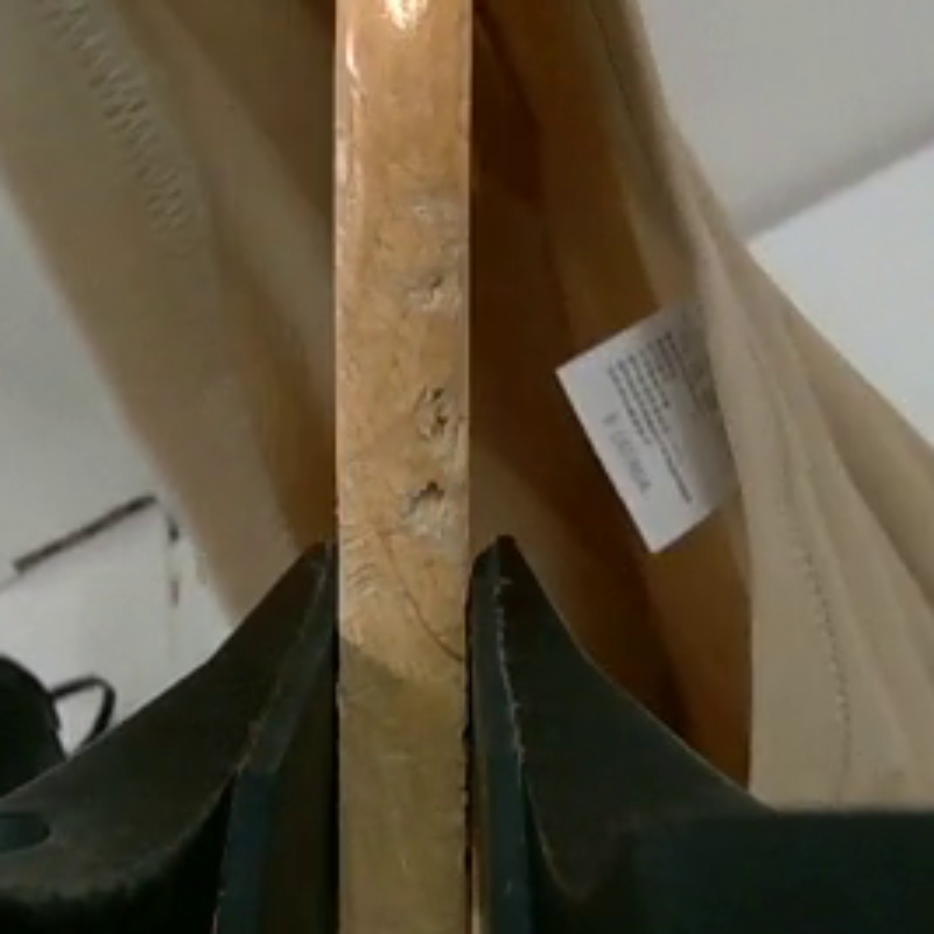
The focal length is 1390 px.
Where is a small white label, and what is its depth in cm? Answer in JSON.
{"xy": [641, 393], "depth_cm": 16.8}
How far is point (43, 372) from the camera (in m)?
0.758
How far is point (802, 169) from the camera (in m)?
0.794
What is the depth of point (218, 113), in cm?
15.9
